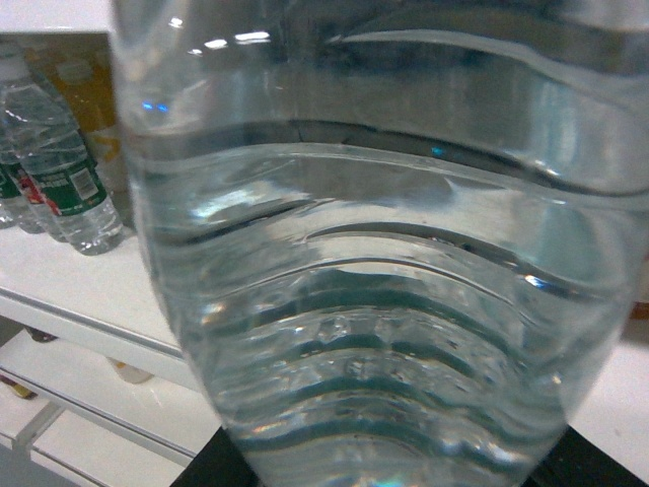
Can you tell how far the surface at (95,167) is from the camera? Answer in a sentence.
Looking through the camera, the surface at (95,167) is about 45.9 cm away.

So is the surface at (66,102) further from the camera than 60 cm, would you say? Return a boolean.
false

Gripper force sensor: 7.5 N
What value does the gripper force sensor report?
7.5 N

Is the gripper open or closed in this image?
Partly open, around a clear object.

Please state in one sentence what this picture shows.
The picture shows a clear, ridged, transparent object held close to the camera in front of white shelves with bottles on them.

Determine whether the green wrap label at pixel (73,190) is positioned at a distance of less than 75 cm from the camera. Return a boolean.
true

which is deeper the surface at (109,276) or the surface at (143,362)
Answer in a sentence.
Between the surface at (109,276) and the surface at (143,362), the one lying at greater depth is the surface at (109,276).

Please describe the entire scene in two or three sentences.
A large, clear object with curved ridges fills most of the view, with dark gripper parts visible at the bottom edge. Behind it are white shelves, with clear bottles bearing green and red labels at the upper left and some yellow-orange items behind them. A few other items are partly visible on the lower shelves.

